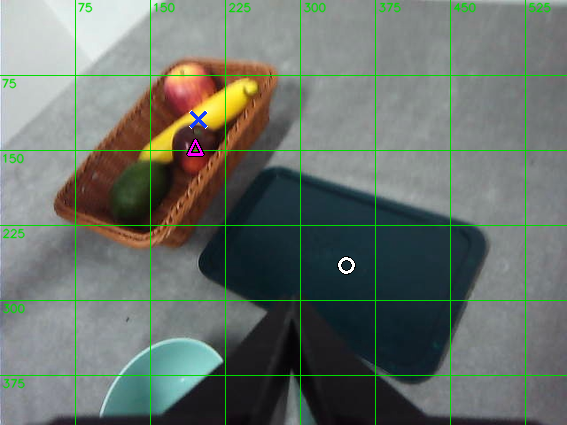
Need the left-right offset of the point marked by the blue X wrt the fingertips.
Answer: 11.8 cm left
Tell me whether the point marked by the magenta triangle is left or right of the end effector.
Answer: Left
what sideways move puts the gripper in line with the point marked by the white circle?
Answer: 5.6 cm right
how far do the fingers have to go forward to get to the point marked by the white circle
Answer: 25.0 cm
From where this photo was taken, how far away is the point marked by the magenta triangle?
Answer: 47.4 cm
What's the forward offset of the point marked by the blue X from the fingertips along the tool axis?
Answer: 41.3 cm
